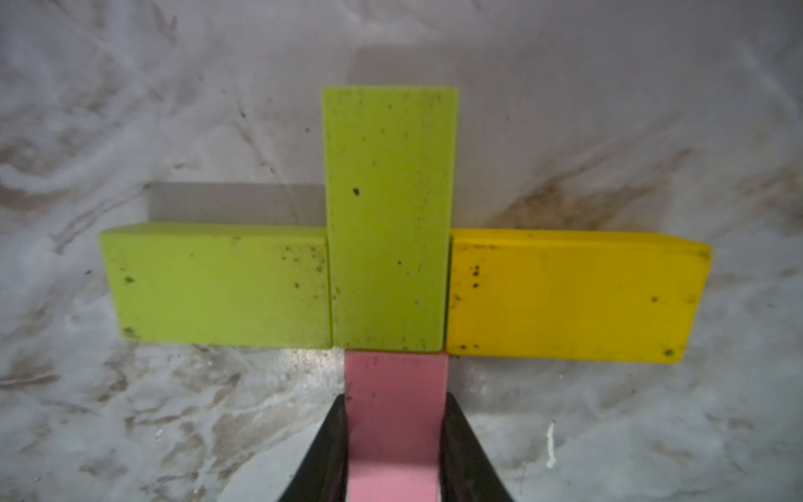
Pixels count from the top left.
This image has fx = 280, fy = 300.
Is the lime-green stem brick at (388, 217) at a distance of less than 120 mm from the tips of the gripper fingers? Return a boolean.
True
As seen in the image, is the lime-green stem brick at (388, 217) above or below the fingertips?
Above
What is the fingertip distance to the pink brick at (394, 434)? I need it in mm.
14
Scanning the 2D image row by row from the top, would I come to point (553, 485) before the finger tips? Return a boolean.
False
